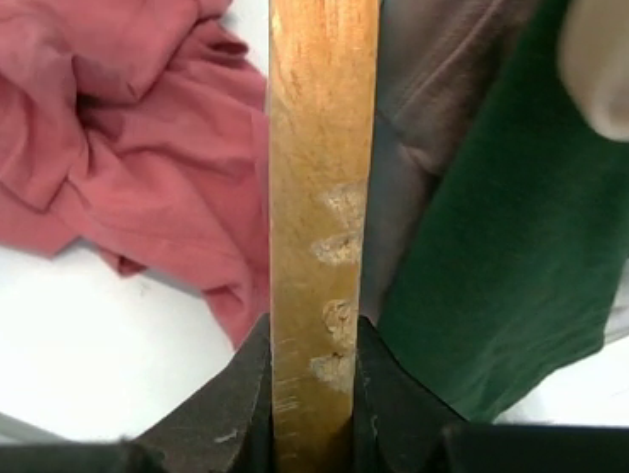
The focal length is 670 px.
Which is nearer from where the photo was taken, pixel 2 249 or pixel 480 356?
pixel 480 356

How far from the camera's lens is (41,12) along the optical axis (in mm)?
493

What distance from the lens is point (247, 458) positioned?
75 millimetres

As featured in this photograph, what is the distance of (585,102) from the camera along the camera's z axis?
0.318ft

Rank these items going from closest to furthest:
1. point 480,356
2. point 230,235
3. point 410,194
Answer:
1. point 410,194
2. point 480,356
3. point 230,235

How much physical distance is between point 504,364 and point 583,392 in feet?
0.740

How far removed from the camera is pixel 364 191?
0.088m

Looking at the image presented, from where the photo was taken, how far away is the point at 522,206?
12.4 cm

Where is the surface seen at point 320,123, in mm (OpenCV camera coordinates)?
(1, -14, 82)

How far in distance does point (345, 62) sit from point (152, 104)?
44.0 centimetres

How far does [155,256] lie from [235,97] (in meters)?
0.137

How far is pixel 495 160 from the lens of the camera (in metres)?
0.117

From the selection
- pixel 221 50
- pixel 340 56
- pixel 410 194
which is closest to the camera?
pixel 340 56

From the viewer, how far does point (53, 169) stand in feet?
1.618

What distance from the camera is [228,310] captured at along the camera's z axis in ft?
1.496

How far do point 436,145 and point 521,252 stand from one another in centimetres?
3.1

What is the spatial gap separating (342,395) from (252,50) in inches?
19.31

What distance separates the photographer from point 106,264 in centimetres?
50.0

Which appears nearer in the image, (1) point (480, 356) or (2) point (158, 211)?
(1) point (480, 356)

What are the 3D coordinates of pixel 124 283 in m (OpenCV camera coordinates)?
(-0.139, 0.034, 0.494)

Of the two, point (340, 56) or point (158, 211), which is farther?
point (158, 211)

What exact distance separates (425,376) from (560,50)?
4.91 inches

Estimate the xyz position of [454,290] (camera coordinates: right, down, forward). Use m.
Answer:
(0.032, 0.012, 0.153)
